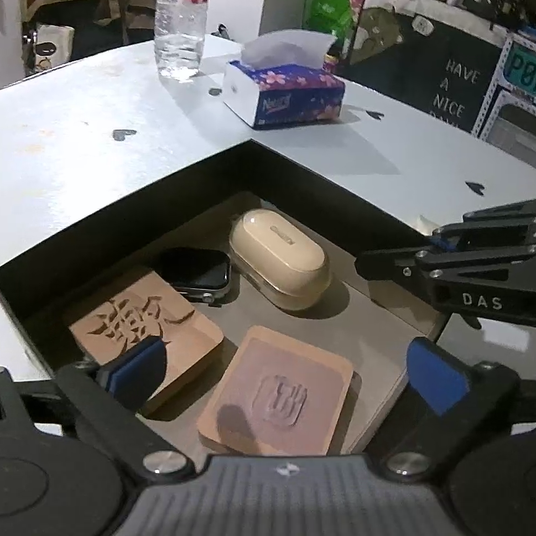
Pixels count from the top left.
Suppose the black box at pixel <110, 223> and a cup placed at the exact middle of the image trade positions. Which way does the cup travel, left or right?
left
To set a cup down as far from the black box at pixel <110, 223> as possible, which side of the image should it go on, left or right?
right
